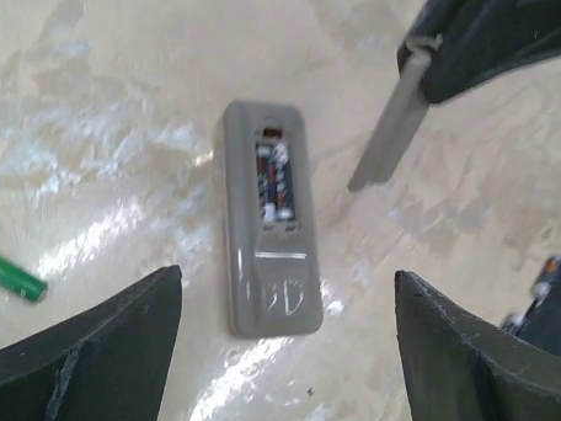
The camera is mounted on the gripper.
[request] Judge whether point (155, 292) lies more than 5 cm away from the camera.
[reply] yep
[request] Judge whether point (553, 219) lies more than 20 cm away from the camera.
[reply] yep
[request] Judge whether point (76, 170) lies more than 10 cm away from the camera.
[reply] yep
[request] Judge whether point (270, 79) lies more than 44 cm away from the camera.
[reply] nope
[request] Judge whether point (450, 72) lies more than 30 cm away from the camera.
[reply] nope
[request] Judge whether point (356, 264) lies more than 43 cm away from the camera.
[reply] nope
